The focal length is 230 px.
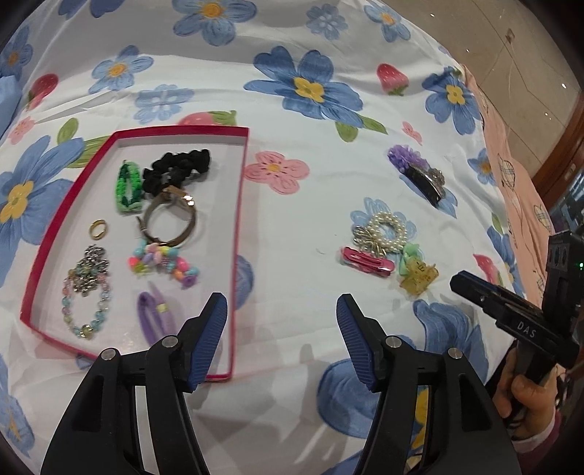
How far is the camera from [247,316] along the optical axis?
16.7cm

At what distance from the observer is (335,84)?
0.445 meters

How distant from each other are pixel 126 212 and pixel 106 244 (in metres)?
0.042

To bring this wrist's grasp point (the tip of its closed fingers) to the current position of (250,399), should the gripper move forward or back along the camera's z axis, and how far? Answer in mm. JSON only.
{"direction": "back", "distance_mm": 21}

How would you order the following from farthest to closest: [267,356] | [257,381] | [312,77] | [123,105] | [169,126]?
1. [312,77]
2. [123,105]
3. [169,126]
4. [267,356]
5. [257,381]

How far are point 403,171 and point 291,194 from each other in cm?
25.4

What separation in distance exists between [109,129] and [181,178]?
0.706 ft

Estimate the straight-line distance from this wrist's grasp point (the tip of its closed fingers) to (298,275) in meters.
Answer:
0.071

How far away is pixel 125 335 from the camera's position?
13.7cm

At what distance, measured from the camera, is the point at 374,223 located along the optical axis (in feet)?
0.838

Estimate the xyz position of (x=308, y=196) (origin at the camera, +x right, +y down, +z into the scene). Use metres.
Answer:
(0.031, -0.052, 0.262)

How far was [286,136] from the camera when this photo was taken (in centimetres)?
31.5

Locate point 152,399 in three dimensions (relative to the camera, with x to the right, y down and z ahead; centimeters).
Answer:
(-3.8, 4.7, 4.6)

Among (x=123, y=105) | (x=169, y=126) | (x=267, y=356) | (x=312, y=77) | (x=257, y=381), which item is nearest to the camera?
(x=257, y=381)

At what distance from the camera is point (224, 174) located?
0.254 m

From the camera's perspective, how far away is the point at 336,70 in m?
0.442

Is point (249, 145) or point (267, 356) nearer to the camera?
point (267, 356)

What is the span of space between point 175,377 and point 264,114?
1.219ft

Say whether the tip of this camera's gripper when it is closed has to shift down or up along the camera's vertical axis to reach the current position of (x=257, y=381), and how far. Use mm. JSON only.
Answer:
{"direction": "down", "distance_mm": 54}

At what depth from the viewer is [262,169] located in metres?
0.271

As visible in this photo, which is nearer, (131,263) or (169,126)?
(131,263)

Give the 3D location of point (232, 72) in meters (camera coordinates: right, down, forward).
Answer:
(-0.103, -0.349, 0.368)

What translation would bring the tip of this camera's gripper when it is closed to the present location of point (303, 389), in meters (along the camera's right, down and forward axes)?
(0.014, 0.059, -0.011)

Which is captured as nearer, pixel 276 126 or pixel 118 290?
pixel 118 290

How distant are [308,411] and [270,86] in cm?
51.2

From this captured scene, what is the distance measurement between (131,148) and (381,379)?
0.365 metres

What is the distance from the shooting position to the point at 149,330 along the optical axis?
0.145 metres
